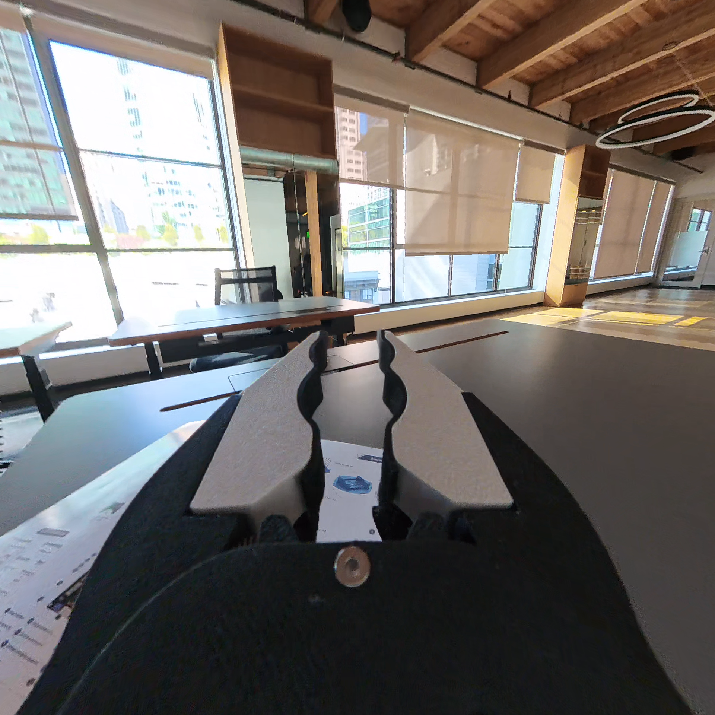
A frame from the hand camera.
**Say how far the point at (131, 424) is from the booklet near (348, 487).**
0.36 m

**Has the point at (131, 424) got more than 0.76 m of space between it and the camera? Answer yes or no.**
no

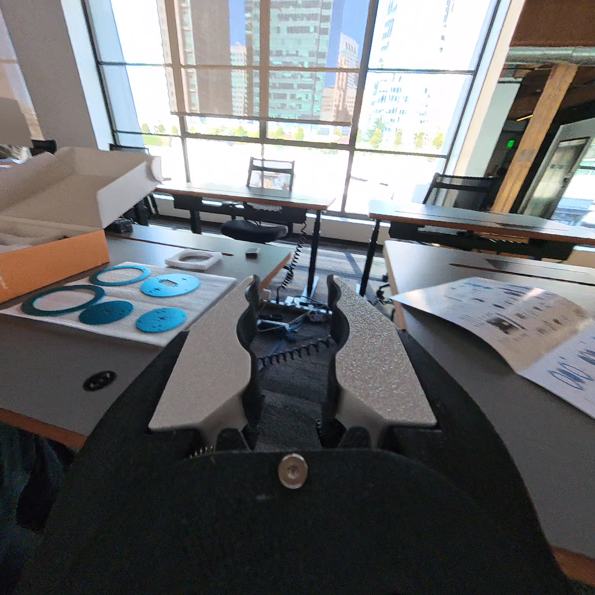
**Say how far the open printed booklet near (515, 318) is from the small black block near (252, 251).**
0.67 m

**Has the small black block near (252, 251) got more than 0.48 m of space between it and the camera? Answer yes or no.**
yes

